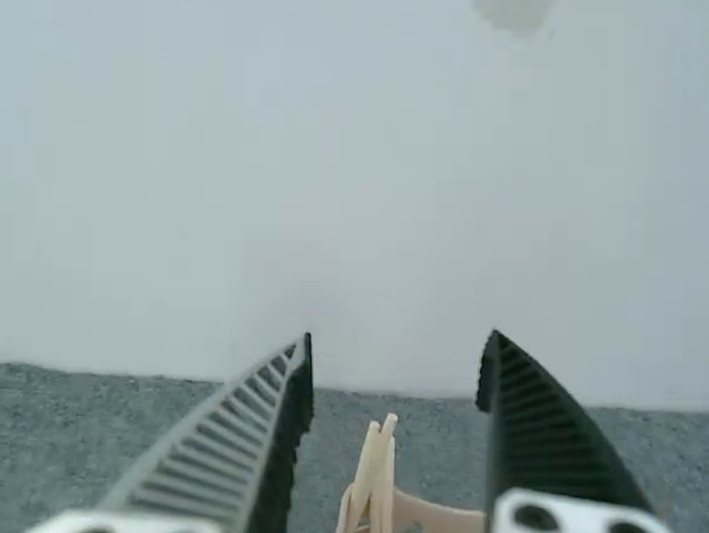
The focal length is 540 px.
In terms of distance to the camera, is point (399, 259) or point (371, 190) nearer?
point (371, 190)

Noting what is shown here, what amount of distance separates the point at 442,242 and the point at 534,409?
359mm

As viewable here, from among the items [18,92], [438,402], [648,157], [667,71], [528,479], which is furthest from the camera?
[438,402]

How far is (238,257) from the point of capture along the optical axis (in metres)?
0.42

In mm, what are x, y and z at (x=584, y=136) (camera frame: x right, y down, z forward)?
(182, -103, 428)

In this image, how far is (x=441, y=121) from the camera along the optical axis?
0.40 meters

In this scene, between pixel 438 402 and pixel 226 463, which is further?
pixel 438 402

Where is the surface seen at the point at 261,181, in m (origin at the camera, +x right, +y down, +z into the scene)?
(-0.067, -0.062, 0.392)

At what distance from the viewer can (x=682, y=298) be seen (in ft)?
1.80

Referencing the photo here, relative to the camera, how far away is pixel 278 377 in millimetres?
113

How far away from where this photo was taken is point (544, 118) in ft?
1.35

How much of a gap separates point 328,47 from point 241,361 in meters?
0.27

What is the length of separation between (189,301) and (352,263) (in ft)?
0.44

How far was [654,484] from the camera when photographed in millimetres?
522

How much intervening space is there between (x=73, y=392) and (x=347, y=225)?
255 millimetres

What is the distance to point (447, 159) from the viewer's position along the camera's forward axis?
1.358ft

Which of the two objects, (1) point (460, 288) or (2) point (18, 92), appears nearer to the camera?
(2) point (18, 92)

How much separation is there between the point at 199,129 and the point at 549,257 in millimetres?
317

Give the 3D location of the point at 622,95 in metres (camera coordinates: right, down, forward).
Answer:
(0.206, -0.132, 0.415)

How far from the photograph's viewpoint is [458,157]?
1.362 feet

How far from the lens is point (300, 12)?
1.112ft

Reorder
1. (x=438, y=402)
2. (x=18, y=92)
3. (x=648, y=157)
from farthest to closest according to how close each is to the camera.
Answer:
(x=438, y=402) → (x=648, y=157) → (x=18, y=92)

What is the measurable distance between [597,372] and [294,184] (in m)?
0.40
